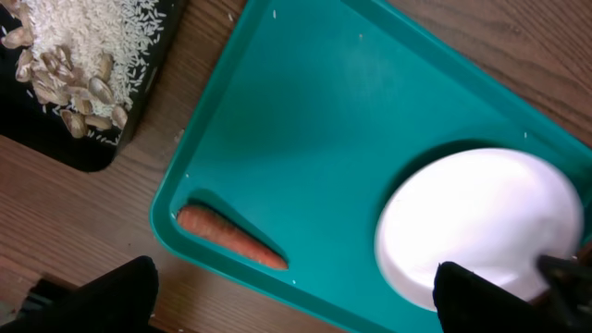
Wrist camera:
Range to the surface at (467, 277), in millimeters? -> 80 mm.
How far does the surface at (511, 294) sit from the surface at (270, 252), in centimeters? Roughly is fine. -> 27 cm.
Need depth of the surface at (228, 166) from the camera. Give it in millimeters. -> 293 mm.
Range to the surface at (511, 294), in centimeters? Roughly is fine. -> 7 cm.
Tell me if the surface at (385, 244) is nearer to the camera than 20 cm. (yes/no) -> No.
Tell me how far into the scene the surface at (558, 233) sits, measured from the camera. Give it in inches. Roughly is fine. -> 13 in.
